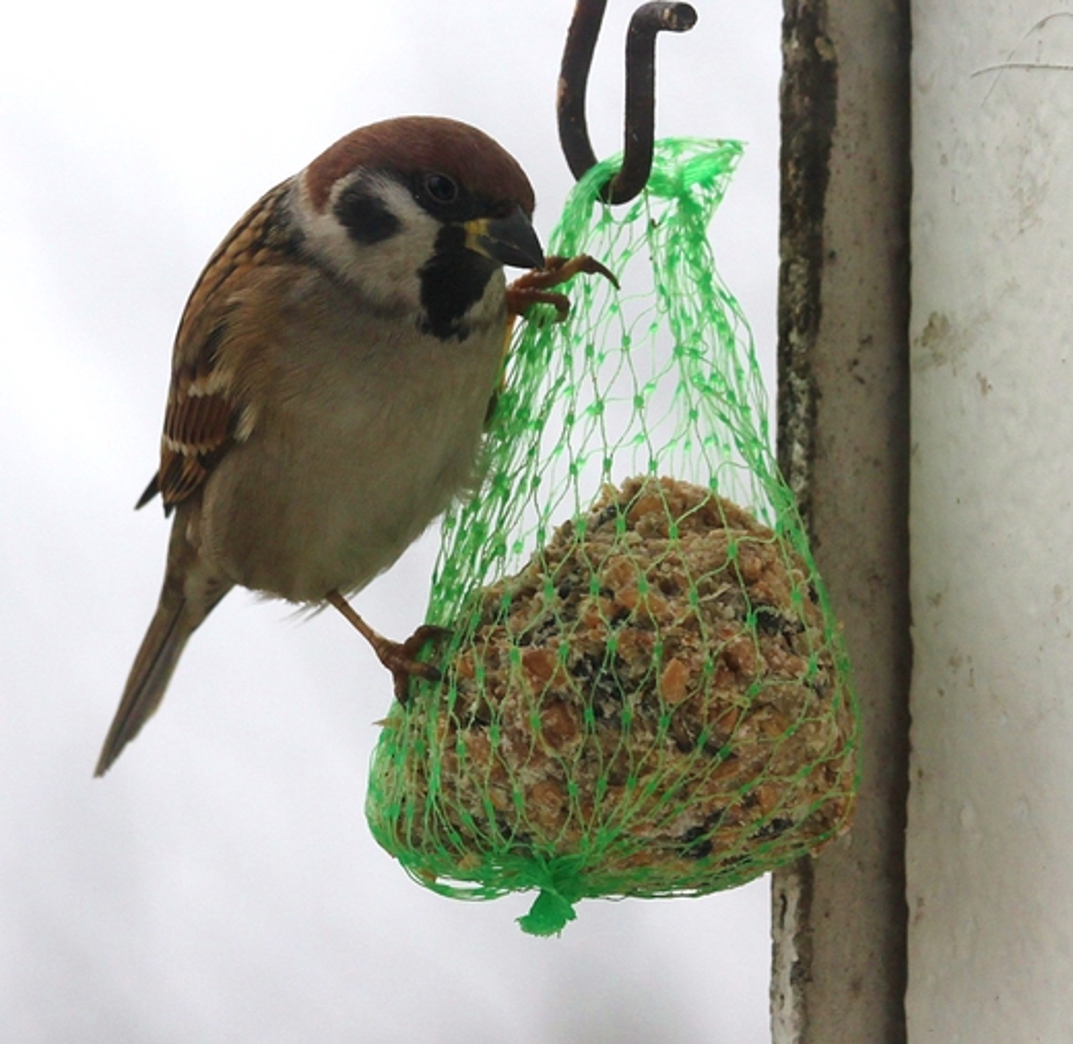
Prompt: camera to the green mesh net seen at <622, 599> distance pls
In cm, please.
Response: 32.6 cm

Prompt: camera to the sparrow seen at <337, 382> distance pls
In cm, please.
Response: 39.3 cm

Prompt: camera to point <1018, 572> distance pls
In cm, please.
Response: 34.0 cm

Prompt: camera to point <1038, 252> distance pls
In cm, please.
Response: 33.5 cm

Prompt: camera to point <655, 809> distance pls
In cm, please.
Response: 31.8 cm

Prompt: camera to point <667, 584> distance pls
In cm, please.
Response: 32.9 cm

